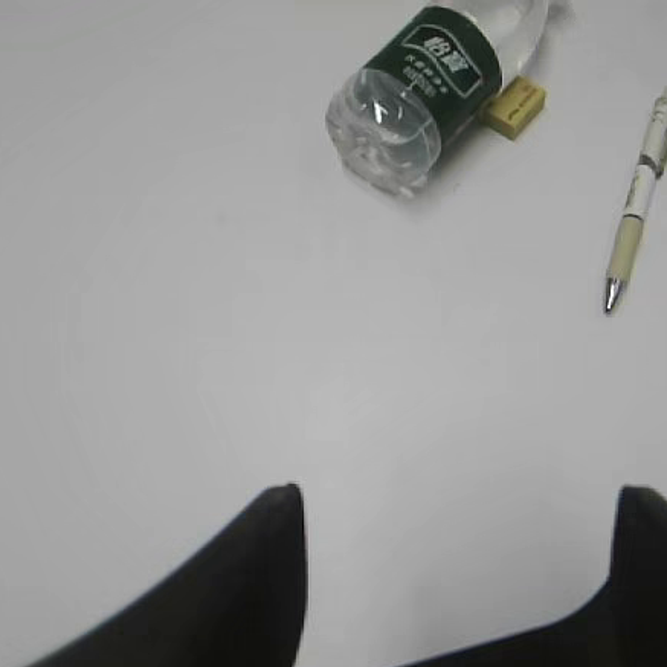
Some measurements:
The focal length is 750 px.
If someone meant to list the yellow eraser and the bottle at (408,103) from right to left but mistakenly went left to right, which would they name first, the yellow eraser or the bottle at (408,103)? The bottle.
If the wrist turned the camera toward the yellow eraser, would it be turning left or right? Right.
